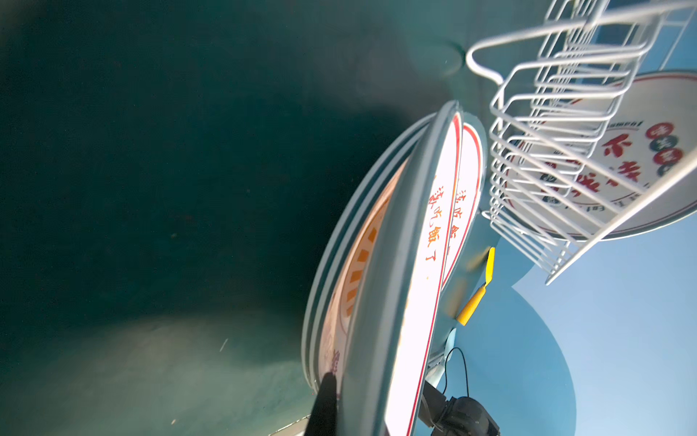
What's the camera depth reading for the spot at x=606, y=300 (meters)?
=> 0.599 metres
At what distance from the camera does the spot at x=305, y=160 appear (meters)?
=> 0.100 metres
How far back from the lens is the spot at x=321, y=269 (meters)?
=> 0.098 metres
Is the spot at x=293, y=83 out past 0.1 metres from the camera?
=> nope
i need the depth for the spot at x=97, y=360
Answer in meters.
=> 0.076 metres
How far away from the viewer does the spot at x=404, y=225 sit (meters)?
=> 0.074 metres
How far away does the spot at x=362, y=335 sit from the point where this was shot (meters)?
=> 0.069 metres
